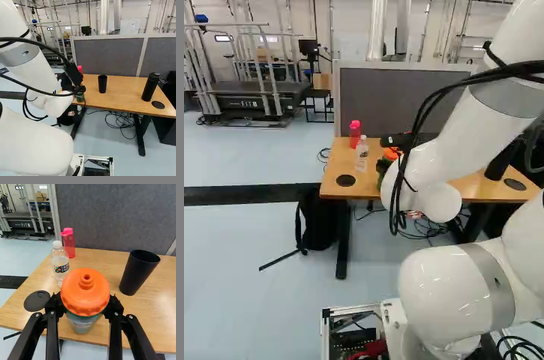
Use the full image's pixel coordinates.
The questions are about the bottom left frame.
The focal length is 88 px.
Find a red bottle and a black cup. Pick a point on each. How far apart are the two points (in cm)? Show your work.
Red bottle: pixel (68, 242), depth ≈ 50.4 cm
Black cup: pixel (138, 272), depth ≈ 27.5 cm
Difference in the image plane ≈ 31.4 cm
Depth difference = 50.4 − 27.5 = 22.9 cm
Total distance = √(difference in the image plane² + depth difference²) = √(31.4² + 22.9²) = 38.9 cm
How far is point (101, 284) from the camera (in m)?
0.116
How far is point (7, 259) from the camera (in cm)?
180.1
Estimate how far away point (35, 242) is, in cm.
250.8
